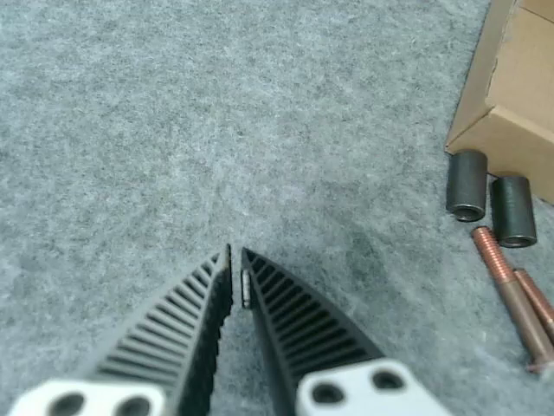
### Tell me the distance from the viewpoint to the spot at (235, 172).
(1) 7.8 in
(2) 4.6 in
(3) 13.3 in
(1)

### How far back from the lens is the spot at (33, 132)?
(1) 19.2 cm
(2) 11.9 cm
(1)

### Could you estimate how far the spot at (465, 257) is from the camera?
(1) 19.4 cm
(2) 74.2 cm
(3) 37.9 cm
(1)

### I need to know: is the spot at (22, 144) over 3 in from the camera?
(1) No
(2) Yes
(2)

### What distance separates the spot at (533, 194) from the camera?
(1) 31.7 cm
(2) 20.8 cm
(2)

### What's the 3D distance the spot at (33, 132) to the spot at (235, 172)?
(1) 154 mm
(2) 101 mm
(2)

